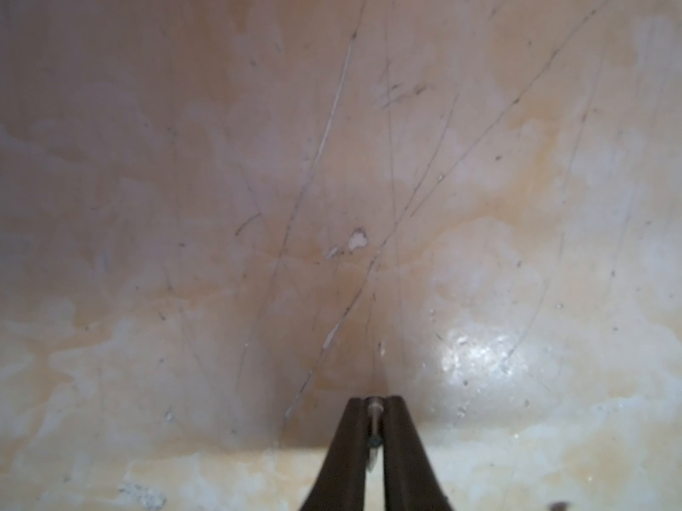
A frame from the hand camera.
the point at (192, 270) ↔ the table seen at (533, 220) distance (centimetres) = 11.3
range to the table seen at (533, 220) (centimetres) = 8.8
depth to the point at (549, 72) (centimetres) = 8.1
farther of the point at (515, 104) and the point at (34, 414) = point at (34, 414)
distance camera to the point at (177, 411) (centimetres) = 10.9
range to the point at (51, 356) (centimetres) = 10.8
